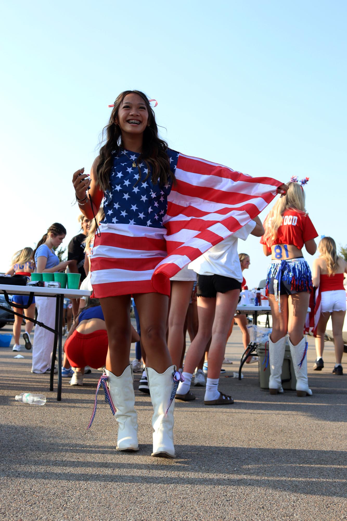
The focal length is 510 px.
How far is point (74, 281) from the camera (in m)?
5.332
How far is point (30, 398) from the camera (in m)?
4.516
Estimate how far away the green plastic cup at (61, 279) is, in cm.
529.7
